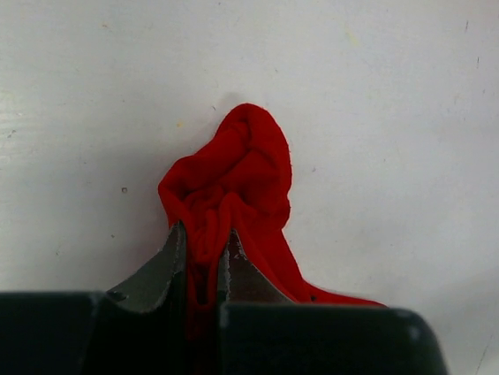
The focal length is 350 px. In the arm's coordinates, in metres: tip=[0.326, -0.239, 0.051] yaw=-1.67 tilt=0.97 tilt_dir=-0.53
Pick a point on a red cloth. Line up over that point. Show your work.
Red cloth: at (230, 186)
Where the gripper would land: (174, 224)
Offset right in the image ≈ 0.020 m
Offset up in the image ≈ 0.021 m
Image right, in the arm's axes = (cos(yaw), sin(yaw)) = (cos(-1.67), sin(-1.67)) = (-0.099, -0.995)
Image up, in the arm's axes = (-sin(yaw), cos(yaw)) = (0.995, -0.099)
Move = offset right * image right + offset up * image up = 0.020 * (-0.099, -0.995) + 0.021 * (0.995, -0.099) = (0.019, -0.022) m
Target = tip + move = (0.326, -0.239) + (0.019, -0.022) = (0.345, -0.261) m
Length of the move = sqrt(0.019^2 + (-0.022)^2) = 0.029 m
Lined up before the move (within 0.02 m)? 0.029 >= 0.02, so no
